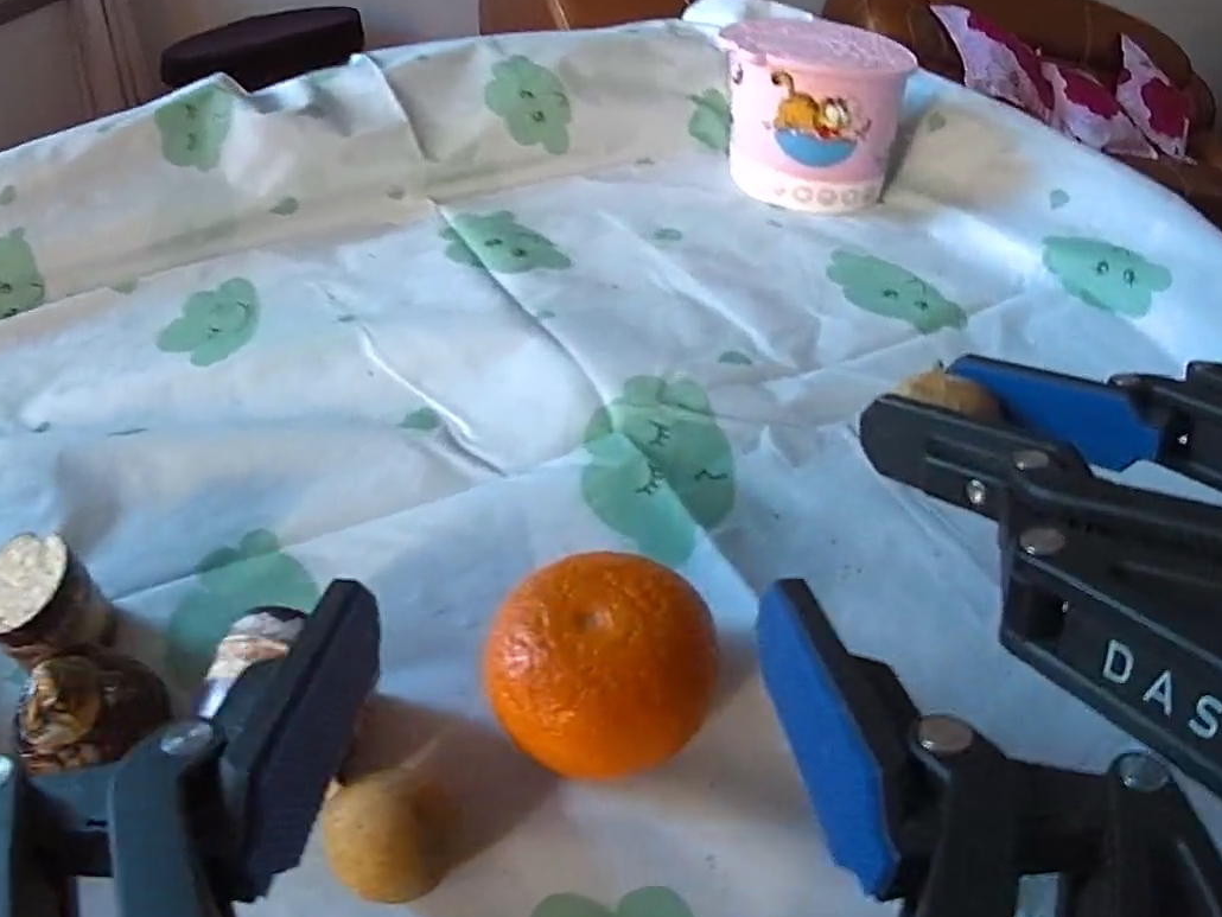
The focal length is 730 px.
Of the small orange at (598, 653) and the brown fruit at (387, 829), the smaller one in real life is the brown fruit.
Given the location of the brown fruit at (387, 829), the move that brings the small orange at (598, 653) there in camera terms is 36 mm left, 28 mm down and 19 mm back.
